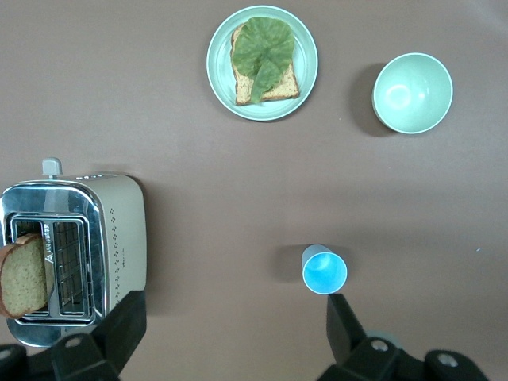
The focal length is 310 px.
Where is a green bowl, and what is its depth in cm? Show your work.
Pixel: (413, 87)
Edge pixels: (379, 76), (448, 110)
Span in the image = √((448 - 379)² + (110 - 76)²) = 77 px
Real span ≈ 13.1 cm
Distance from the camera = focal length × real span / span in the image = 310 × 13.1 / 77 = 52.7 cm
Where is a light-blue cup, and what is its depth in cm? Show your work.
Pixel: (323, 269)
Edge pixels: (302, 269), (347, 269)
Span in the image = 347 - 302 = 45 px
Real span ≈ 8.1 cm
Distance from the camera = focal length × real span / span in the image = 310 × 8.1 / 45 = 55.8 cm
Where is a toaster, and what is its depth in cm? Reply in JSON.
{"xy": [87, 217], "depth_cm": 42.9}
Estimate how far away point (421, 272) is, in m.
0.616
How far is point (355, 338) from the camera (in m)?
0.114
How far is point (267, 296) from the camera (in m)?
0.626
